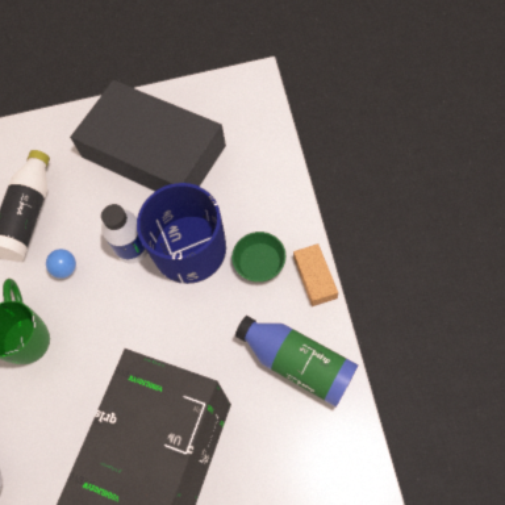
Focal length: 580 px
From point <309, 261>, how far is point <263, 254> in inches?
About 2.6 inches
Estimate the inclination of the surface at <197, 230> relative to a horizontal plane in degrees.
About 0°
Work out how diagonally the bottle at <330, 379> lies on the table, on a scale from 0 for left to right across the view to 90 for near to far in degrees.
About 31°
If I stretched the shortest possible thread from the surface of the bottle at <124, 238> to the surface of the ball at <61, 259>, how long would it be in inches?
About 2.1 inches
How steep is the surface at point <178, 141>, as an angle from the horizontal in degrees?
About 0°
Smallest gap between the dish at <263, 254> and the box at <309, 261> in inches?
About 0.4 inches
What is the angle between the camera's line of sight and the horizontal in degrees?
About 66°
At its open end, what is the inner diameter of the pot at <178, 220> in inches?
About 3.8 inches
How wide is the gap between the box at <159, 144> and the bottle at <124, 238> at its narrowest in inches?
About 2.5 inches
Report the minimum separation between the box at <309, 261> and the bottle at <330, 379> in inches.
About 1.8 inches
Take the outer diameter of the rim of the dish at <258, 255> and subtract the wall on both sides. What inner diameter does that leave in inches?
About 2.6 inches
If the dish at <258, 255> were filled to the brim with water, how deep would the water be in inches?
About 0.7 inches
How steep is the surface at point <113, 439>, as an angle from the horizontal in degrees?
About 0°
